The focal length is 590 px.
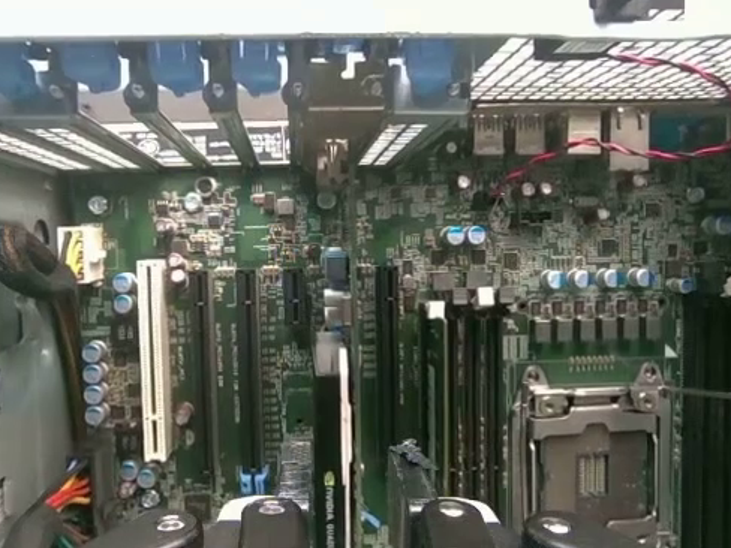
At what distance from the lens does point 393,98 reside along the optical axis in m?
0.156

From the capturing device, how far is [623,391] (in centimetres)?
27.7

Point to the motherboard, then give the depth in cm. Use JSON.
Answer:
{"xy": [445, 288], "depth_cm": 26.6}

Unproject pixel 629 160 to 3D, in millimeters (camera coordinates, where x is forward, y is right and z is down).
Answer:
(247, 107, -46)

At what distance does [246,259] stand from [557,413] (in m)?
0.158

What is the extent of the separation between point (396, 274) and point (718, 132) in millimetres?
154

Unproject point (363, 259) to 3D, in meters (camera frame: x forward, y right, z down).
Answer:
(0.266, -0.001, -0.006)

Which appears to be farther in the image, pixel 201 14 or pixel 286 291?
pixel 286 291

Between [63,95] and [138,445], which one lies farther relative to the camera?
[138,445]

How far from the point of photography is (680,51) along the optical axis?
0.173m

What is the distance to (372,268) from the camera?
26.5 cm

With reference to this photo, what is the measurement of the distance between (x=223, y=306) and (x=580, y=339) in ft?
0.529

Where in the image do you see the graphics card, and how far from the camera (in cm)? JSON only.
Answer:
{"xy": [331, 490], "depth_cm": 18.8}

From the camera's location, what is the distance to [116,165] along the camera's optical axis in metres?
0.232

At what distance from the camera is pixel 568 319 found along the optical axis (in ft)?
0.892

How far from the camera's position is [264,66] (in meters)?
0.141

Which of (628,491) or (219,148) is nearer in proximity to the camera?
(219,148)

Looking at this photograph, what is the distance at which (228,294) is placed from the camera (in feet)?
0.848

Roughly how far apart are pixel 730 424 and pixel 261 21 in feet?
0.939
